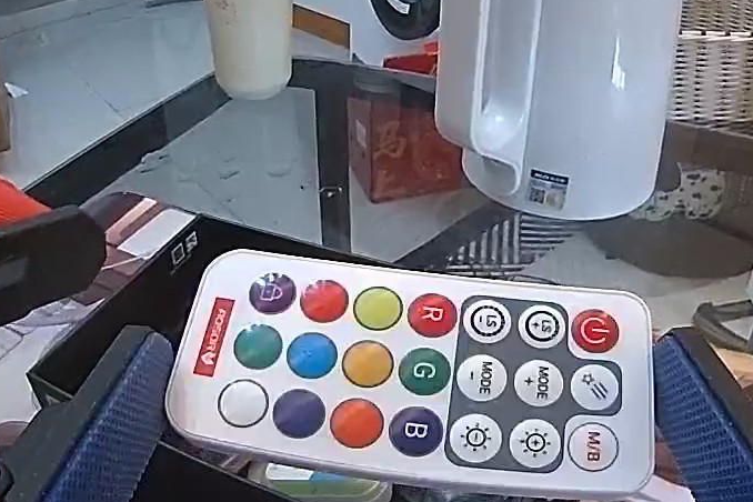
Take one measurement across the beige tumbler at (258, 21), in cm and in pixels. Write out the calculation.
Real size ≈ 7.4 cm
Opposite edges: (207, 21), (292, 21)
Apparent size = 292 - 207 = 85 px
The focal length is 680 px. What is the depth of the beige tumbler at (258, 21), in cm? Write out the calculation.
Depth = focal length × real size / apparent size = 680 × 7.4 / 85 = 59.2 cm
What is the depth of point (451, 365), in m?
0.11
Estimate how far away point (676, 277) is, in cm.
38.8
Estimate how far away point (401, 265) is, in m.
0.40
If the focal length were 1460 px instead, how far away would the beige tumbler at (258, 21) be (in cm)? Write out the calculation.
Depth = focal length × real size / apparent size = 1460 × 7.4 / 85 = 127.1 cm
